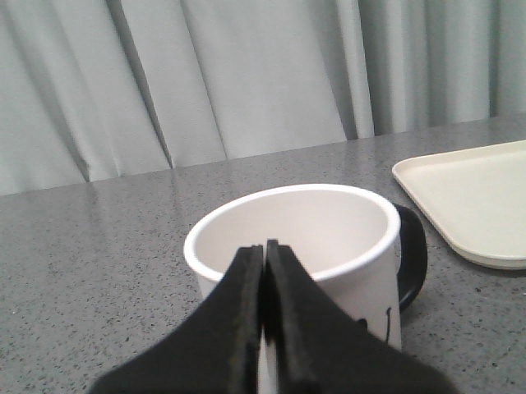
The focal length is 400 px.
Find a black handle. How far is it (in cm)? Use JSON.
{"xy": [413, 266], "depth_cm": 22.2}
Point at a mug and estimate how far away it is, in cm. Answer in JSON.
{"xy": [342, 229], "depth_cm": 21.6}
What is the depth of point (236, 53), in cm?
59.6
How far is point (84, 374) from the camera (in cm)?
24.0
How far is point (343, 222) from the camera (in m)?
0.214
